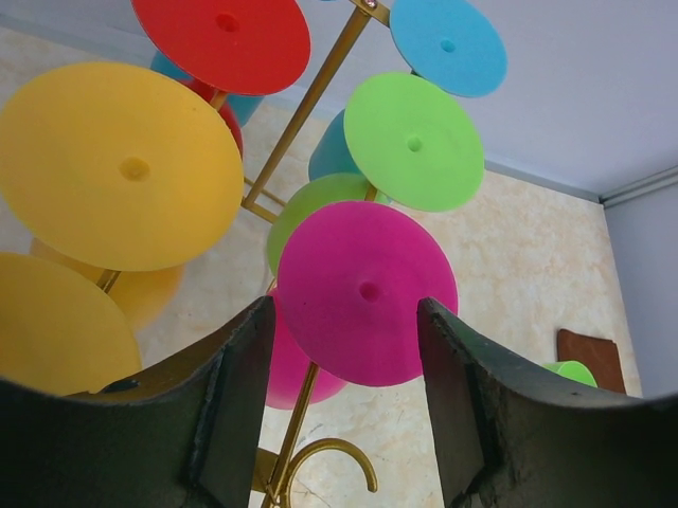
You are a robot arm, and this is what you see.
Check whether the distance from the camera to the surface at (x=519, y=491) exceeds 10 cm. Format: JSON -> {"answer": false}
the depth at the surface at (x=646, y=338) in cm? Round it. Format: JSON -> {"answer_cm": 87}
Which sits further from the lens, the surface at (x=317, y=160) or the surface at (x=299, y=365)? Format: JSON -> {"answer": "surface at (x=317, y=160)"}
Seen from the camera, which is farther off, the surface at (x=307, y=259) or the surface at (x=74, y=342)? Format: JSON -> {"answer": "surface at (x=307, y=259)"}
